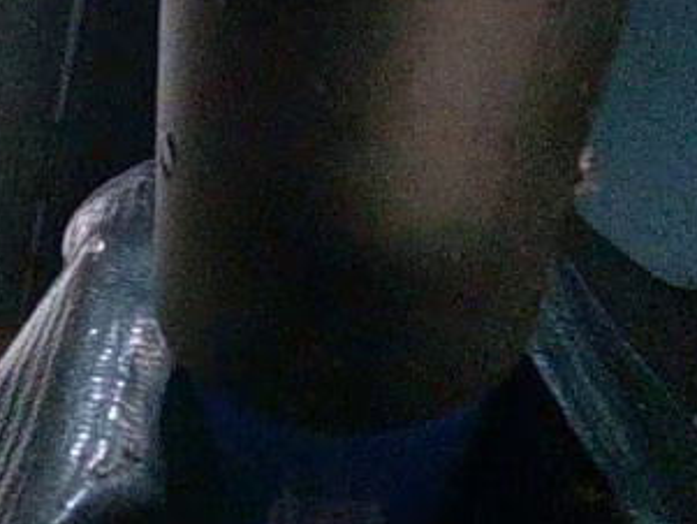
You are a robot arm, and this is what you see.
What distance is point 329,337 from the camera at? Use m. About 0.058 m
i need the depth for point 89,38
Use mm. About 785 mm
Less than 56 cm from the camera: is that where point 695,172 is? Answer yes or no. No
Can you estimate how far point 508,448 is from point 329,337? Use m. About 0.016 m
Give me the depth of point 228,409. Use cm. About 6.3 cm
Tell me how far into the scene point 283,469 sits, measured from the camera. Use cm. About 6.5 cm
